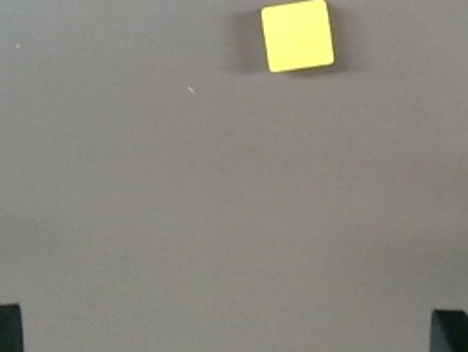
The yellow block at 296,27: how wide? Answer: ~49 millimetres
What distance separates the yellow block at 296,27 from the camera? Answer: ~526 millimetres
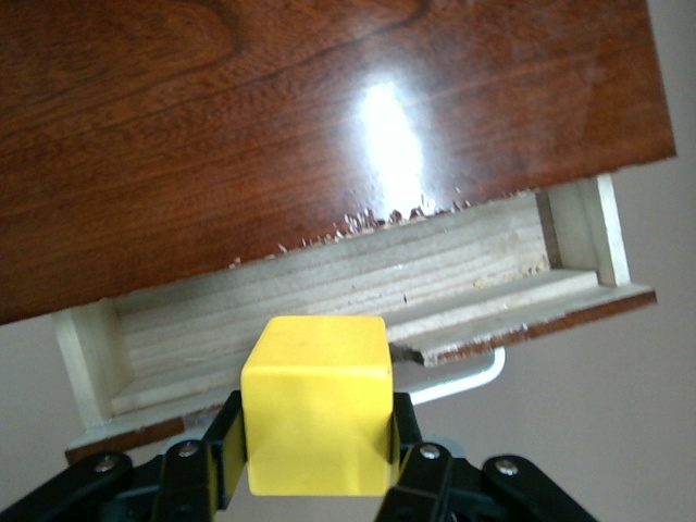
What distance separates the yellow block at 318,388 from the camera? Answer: ~135 millimetres
